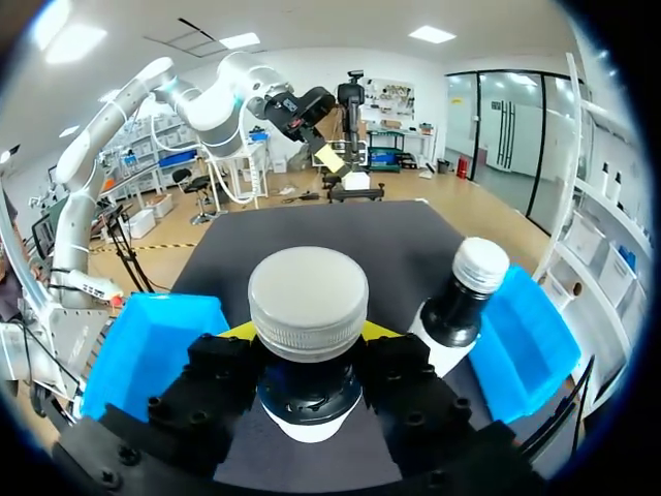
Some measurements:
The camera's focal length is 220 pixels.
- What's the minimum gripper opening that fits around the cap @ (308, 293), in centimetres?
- approximately 4.2 cm
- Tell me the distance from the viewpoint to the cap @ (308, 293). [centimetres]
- approximately 7.5 cm
